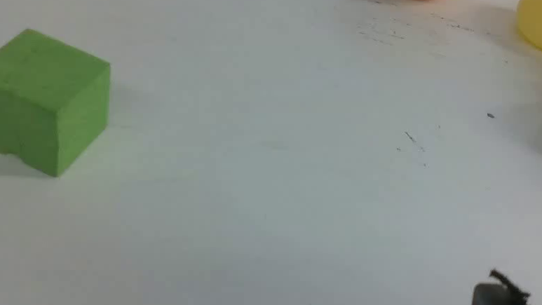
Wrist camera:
greater camera distance (the spot at column 394, row 225, the spot at column 505, row 0):
the spot at column 505, row 0
distance between the spot at column 253, row 1 and the spot at column 394, row 225:
168 millimeters
true distance the spot at column 468, row 173 to the spot at column 53, row 140:
190 millimeters
estimated 3D distance, the spot at column 505, row 0 to the spot at column 130, row 109:
294 millimeters
the spot at column 53, row 140 depth value:
241 millimeters
sensor-to-spot at column 253, row 1 distance:
374 millimeters
the spot at column 468, row 173/the spot at column 425, row 252 farther from lens:
the spot at column 468, row 173
the spot at column 130, row 109 z distance from camera:
292 millimeters
